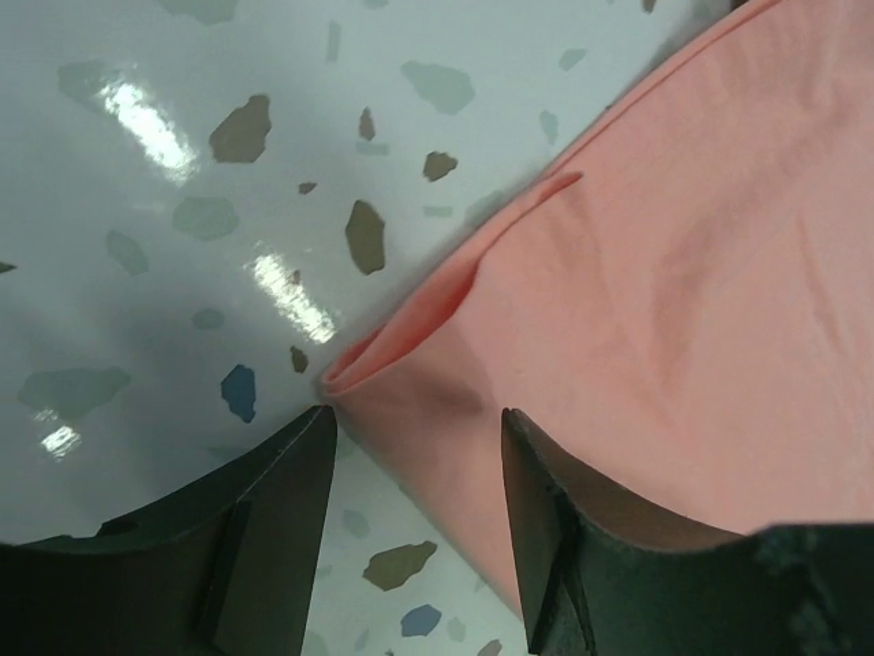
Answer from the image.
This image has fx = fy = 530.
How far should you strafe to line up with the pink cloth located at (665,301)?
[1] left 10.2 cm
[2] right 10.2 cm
[2]
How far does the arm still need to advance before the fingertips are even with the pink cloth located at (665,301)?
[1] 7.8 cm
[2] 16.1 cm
[1]
